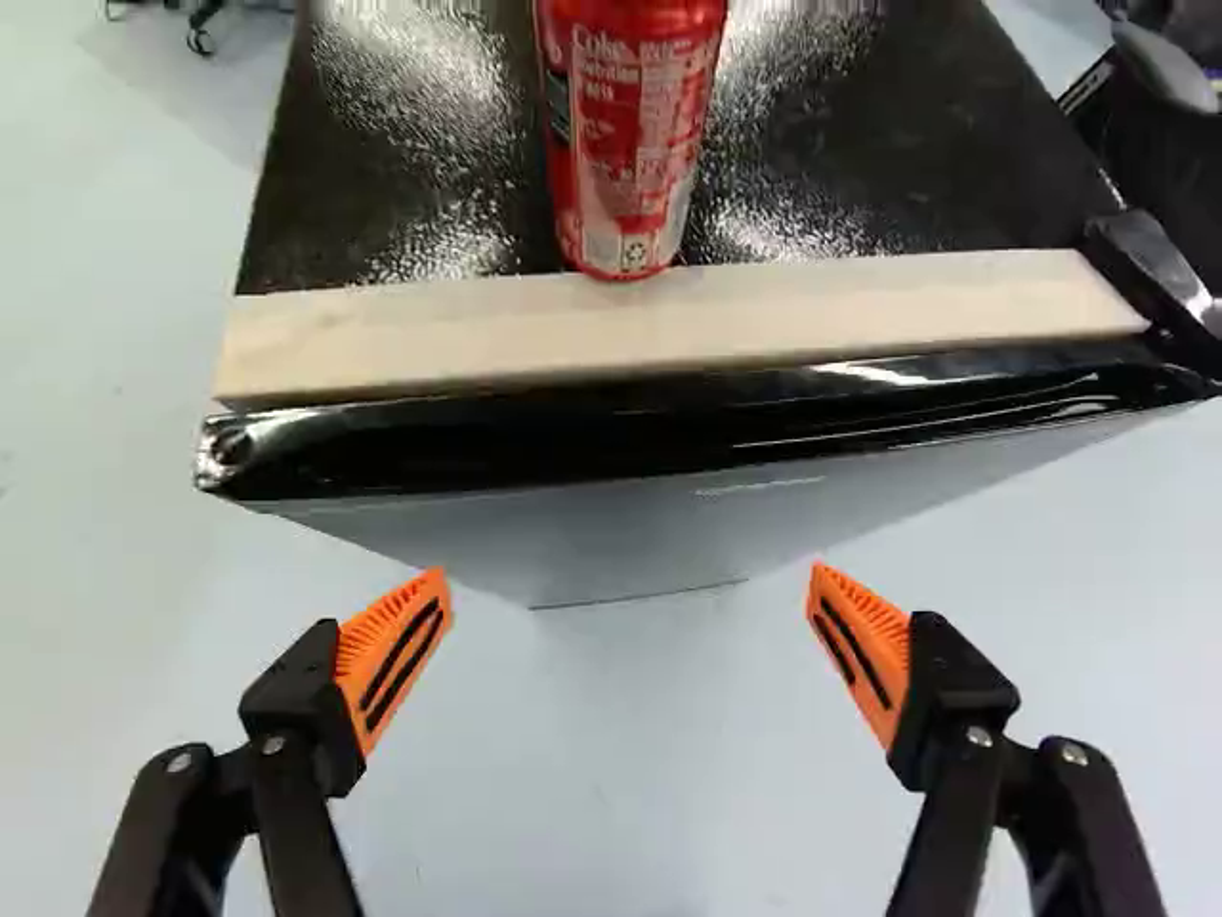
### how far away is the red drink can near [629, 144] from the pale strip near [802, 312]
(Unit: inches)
about 4 inches

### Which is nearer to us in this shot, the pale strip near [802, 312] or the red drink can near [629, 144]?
the red drink can

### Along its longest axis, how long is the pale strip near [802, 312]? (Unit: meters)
about 0.42 meters

